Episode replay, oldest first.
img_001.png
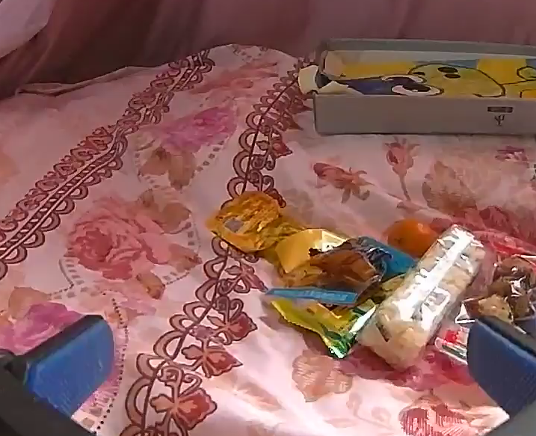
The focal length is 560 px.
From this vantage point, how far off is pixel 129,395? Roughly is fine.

Relative to the camera, pixel 129,395 sits at a depth of 26 cm.

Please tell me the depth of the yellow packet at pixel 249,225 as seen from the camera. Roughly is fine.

The depth at the yellow packet at pixel 249,225 is 43 cm.

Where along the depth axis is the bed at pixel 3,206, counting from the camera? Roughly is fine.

Along the camera's viewing axis, the bed at pixel 3,206 is 43 cm out.

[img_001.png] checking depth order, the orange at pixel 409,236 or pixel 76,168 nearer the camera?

From the camera's viewpoint, the closer of the orange at pixel 409,236 and pixel 76,168 is the orange at pixel 409,236.

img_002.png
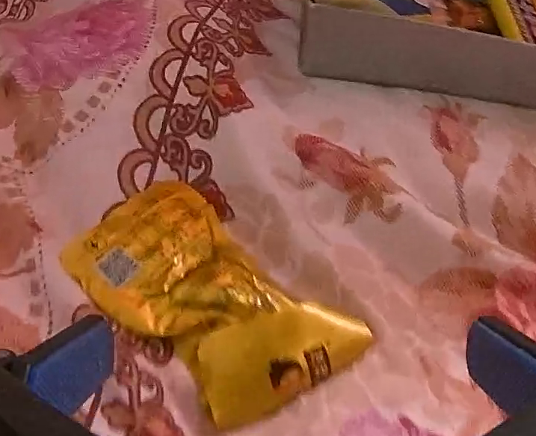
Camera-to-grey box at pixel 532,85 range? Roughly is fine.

The depth of the grey box at pixel 532,85 is 24 cm.

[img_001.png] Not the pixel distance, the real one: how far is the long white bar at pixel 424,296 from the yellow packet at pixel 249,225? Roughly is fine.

A straight line from the long white bar at pixel 424,296 to the yellow packet at pixel 249,225 would be 16 cm long.

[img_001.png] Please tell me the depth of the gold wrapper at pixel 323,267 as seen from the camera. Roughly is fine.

Along the camera's viewing axis, the gold wrapper at pixel 323,267 is 36 cm out.

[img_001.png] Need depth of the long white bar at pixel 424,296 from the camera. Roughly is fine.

The camera is separated from the long white bar at pixel 424,296 by 32 cm.

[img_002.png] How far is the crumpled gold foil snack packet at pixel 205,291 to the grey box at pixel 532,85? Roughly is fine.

The direct distance between the crumpled gold foil snack packet at pixel 205,291 and the grey box at pixel 532,85 works out to 18 cm.

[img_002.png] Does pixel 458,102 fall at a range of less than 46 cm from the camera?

Yes

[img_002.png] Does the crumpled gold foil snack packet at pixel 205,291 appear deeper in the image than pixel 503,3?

No

